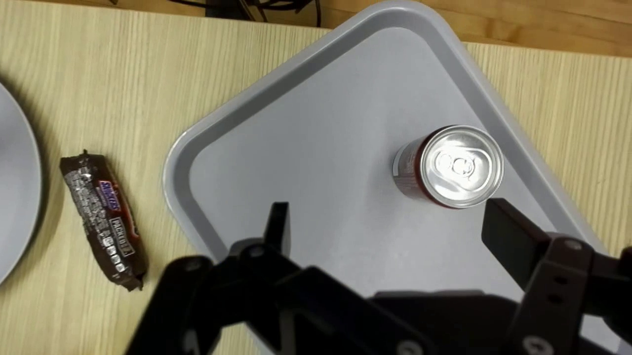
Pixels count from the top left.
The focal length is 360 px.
the surface at x=243, y=197 distance from lens (cm) ... 35
the surface at x=507, y=61 distance from lens (cm) ... 35
the surface at x=77, y=70 distance from lens (cm) ... 35
the surface at x=411, y=237 distance from lens (cm) ... 34
the surface at x=213, y=167 distance from lens (cm) ... 35
the surface at x=613, y=162 distance from lens (cm) ... 35
camera-to-surface at x=180, y=182 distance (cm) ... 34
